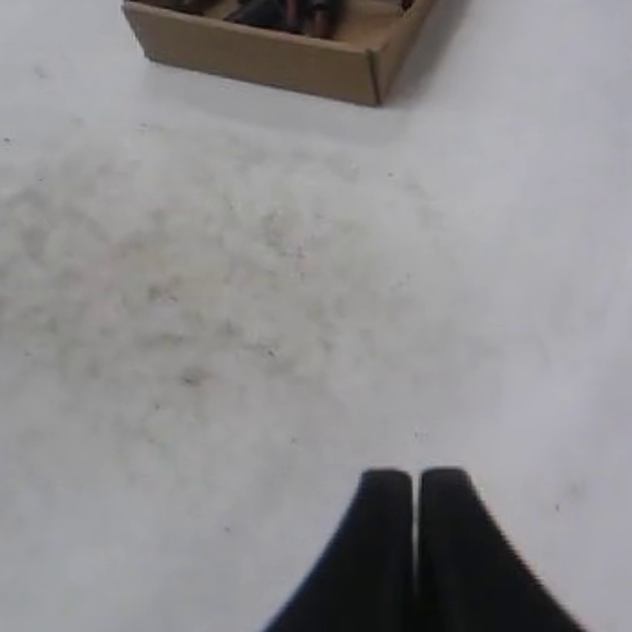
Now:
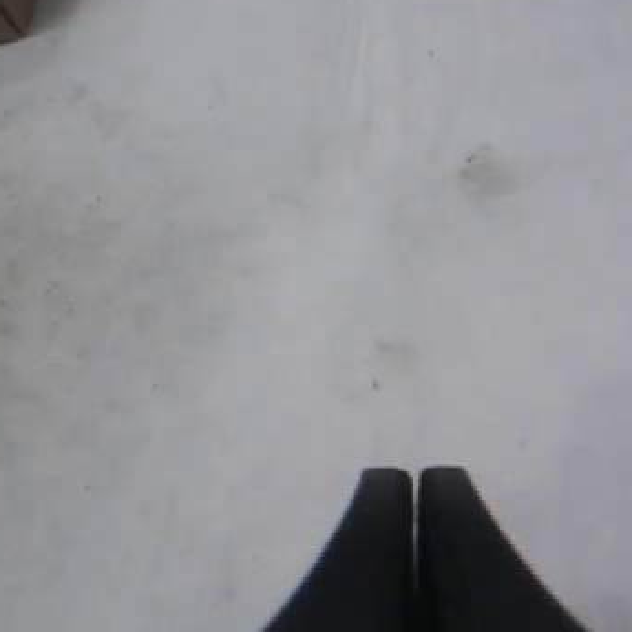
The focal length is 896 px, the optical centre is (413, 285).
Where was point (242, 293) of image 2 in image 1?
[486, 396]
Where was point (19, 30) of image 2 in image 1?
[379, 100]
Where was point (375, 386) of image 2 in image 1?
[554, 504]
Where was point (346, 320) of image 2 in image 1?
[548, 449]
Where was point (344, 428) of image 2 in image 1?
[527, 523]
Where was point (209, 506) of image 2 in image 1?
hidden
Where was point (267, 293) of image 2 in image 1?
[503, 404]
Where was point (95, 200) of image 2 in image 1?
[405, 275]
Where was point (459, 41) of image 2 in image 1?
out of view
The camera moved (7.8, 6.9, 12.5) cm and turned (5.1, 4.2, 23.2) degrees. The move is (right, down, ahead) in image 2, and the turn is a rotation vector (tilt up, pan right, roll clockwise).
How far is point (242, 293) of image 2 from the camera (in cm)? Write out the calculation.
Same point in image 1: (486, 396)
Lens distortion: small
Without the rotation = (486, 396) rotated by (-5.1, -4.2, -23.2) degrees = (477, 450)
Shift in x = 477 - 242 = 235 px
Pixels from centre = 477 - 413 = 64 px
Depth = (focal length · move right - pixels from centre · move ahead) / shift = (896 · 7.8 - 64 · 12.5) / 235 = (6988.8 - 800) / 235 = 6188.8 / 235 = 26.3 cm
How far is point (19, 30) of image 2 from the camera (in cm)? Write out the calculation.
Same point in image 1: (379, 100)
Lens distortion: small
Without the rotation = (379, 100) rotated by (-5.1, -4.2, -23.2) degrees = (261, 220)
Shift in x = 261 - 19 = 242 px
Pixels from centre = 261 - 413 = -152 px
Depth = (focal length · move right - pixels from centre · move ahead) / shift = (896 · 7.8 - (-152) · 12.5) / 242 = (6988.8 - (-1900)) / 242 = 8888.8 / 242 = 36.7 cm
